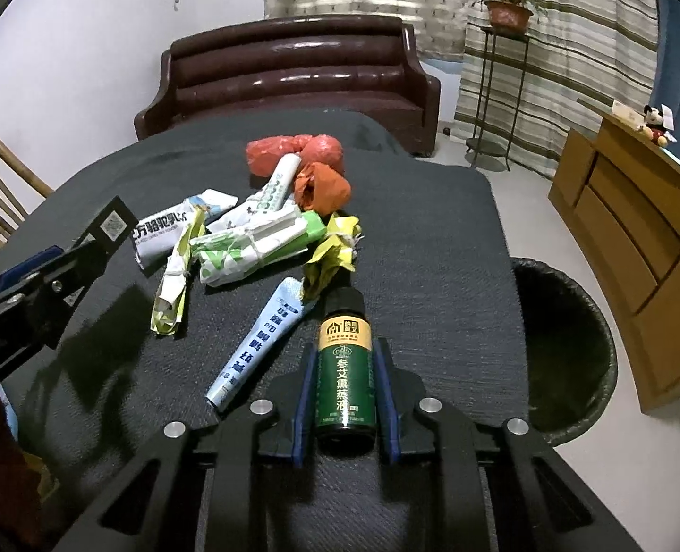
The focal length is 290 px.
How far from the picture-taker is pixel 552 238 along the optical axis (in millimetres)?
1127

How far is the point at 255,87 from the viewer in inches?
64.13

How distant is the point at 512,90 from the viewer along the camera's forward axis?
53.27 inches

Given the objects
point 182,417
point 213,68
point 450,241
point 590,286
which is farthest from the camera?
point 213,68

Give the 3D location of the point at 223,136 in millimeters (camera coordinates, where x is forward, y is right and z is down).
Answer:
(426, -200, -238)

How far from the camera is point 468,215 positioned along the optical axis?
21.9 centimetres

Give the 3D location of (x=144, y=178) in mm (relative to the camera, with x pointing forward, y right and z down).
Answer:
(309, -262, -132)

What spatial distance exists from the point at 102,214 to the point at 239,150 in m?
0.267

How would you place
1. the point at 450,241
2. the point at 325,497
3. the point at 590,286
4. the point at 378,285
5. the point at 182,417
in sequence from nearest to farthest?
the point at 325,497, the point at 182,417, the point at 378,285, the point at 450,241, the point at 590,286

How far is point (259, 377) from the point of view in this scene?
0.427 ft

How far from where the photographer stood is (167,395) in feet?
0.393

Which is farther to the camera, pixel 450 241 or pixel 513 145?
pixel 513 145

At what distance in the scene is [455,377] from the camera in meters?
0.126

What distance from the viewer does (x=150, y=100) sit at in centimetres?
152.9

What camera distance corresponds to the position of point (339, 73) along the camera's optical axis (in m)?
1.655

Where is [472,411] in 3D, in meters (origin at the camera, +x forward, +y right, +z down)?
(0.112, 0.060, 0.062)

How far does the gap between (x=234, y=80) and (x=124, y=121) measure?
84.8 centimetres

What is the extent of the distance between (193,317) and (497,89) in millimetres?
2134

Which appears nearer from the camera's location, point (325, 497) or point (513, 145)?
point (325, 497)

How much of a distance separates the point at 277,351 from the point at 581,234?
1.539 meters

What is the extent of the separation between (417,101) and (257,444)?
75.04 inches

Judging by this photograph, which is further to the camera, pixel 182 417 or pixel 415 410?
pixel 182 417

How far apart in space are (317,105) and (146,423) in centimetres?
175.8
